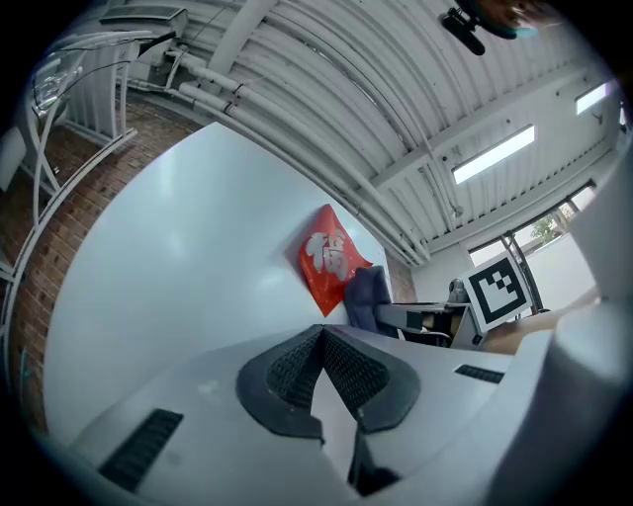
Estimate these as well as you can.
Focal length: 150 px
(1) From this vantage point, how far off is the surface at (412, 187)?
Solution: Depth: 168.6 centimeters.
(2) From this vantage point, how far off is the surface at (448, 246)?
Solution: Depth: 238.2 centimeters.
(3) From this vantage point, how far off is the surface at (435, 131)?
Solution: Depth: 105.6 centimeters.
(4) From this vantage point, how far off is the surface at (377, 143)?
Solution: Depth: 129.7 centimeters.
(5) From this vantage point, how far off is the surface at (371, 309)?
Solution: Depth: 20.7 centimeters.
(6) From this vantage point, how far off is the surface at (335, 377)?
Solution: Depth: 7.9 centimeters.
